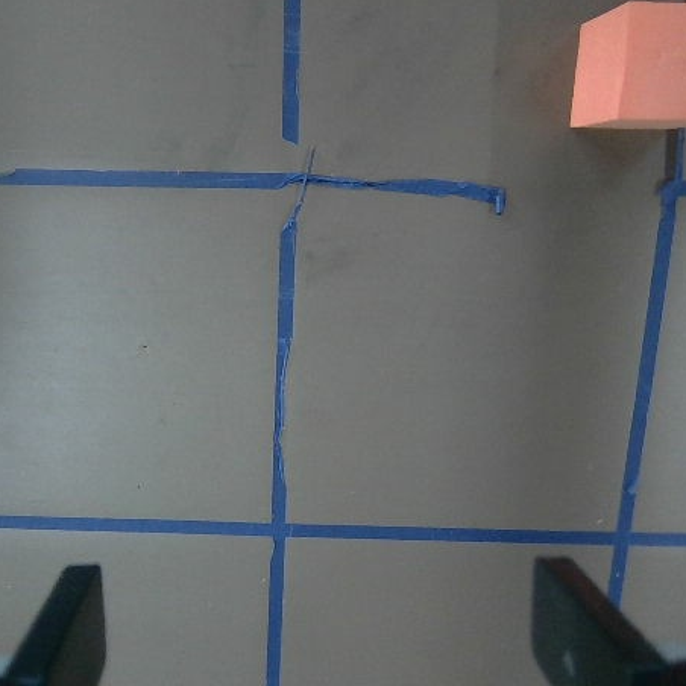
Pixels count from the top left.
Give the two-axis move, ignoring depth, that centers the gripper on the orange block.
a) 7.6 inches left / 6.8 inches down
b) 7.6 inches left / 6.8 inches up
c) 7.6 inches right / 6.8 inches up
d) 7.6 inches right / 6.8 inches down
c)
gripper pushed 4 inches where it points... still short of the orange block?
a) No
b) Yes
b)
